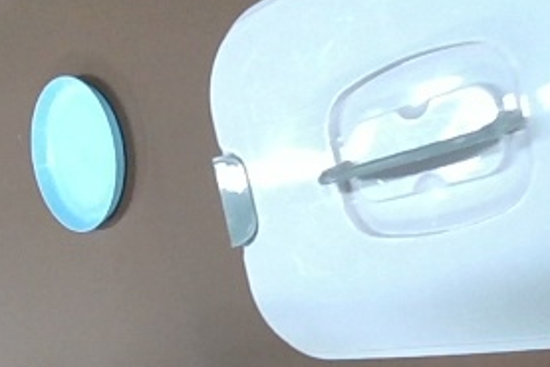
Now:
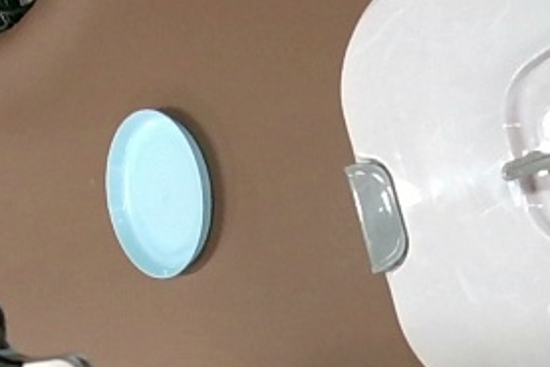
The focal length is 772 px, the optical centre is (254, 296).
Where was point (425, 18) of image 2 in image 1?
[272, 44]
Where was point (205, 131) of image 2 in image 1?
[120, 101]
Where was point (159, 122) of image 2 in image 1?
[79, 88]
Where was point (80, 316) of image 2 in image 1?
[10, 260]
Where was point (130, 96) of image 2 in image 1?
[54, 60]
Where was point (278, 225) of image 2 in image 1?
[181, 189]
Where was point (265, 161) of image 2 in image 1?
[170, 132]
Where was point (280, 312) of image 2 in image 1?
[183, 267]
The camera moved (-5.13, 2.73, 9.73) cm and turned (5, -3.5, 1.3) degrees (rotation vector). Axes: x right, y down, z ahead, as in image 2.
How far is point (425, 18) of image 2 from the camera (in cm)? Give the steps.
Match in image 1: (272, 44)
Lens distortion: small
Corrected for the turn = (272, 44) rotated by (-5, 3.5, -1.3) degrees = (313, 115)
Disparity in x = 313 - 425 = -112 px
Pixels from centre = 313 - 254 = 59 px
Depth = (focal length * move right - pixels from centre * move ahead) / disparity = (772 * (-5.13) - 59 * 9.73) / (-112) = (-3960.36 - 574.07) / (-112) = -4534.43 / (-112) = 40.5 cm
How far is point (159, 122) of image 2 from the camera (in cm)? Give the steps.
Match in image 1: (79, 88)
Lens distortion: small
Corrected for the turn = (79, 88) rotated by (-5, 3.5, -1.3) degrees = (127, 164)
Disparity in y = 164 - 122 = 42 px
Pixels from centre = 164 - 296 = -132 px
Depth = (focal length * move down - pixels from centre * move ahead) / disparity = (772 * 2.73 - (-132) * 9.73) / 42 = (2107.56 - (-1284.36)) / 42 = 3391.92 / 42 = 80.8 cm
